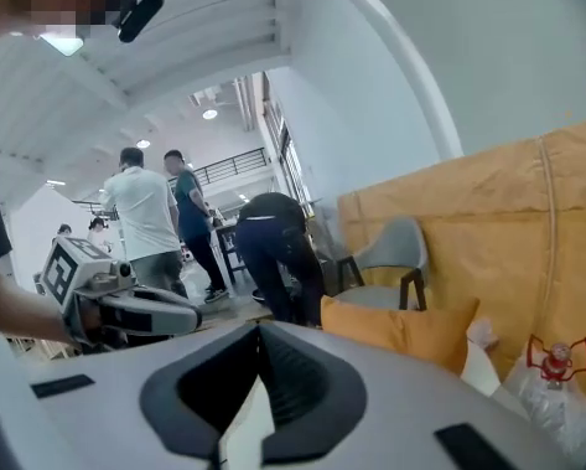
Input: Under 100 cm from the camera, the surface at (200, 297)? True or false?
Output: False
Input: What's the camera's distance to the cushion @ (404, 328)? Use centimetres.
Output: 38.3 cm
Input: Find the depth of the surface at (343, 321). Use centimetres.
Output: 47.2 cm
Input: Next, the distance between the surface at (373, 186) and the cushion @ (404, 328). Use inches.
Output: 42.0 in
